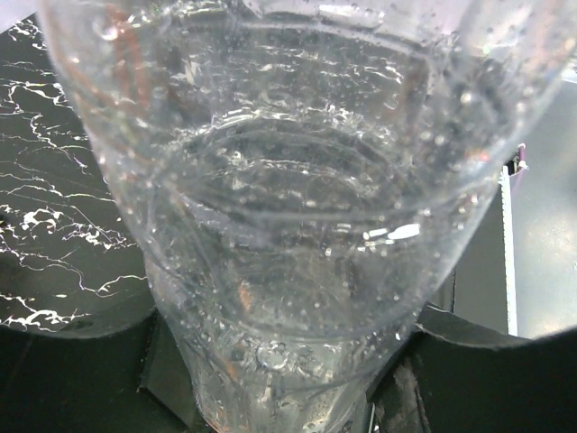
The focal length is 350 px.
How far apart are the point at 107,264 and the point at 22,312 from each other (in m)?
0.088

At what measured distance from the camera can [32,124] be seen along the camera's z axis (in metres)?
0.496

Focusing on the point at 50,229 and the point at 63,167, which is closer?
the point at 50,229

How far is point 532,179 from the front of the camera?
0.499 metres

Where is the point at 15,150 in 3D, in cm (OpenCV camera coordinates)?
(-36.9, -9.4, 46.7)

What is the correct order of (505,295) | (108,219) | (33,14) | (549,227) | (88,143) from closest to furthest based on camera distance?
(505,295), (108,219), (549,227), (88,143), (33,14)

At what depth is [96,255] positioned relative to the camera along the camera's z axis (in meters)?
0.388

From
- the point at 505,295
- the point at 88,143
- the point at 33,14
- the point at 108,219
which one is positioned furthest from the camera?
the point at 33,14

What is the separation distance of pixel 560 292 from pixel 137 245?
19.28 inches

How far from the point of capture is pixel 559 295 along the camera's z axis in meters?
0.398

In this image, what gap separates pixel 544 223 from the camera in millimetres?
456

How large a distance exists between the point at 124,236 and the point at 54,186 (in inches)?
4.98

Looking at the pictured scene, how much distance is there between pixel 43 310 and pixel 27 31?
1.840 ft

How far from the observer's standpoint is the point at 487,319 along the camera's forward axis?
372 mm

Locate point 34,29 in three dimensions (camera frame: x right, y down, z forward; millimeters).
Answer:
(-463, -346, 632)

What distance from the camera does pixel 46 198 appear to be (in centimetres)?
42.8

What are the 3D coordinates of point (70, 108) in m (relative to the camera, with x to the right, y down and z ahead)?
(-0.328, -0.166, 0.520)

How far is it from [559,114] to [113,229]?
2.353ft

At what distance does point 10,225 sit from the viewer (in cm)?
40.3

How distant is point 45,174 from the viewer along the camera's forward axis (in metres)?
0.447

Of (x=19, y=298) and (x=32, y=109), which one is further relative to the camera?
(x=32, y=109)

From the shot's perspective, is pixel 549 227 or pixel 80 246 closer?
pixel 80 246

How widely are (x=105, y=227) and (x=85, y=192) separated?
0.210ft
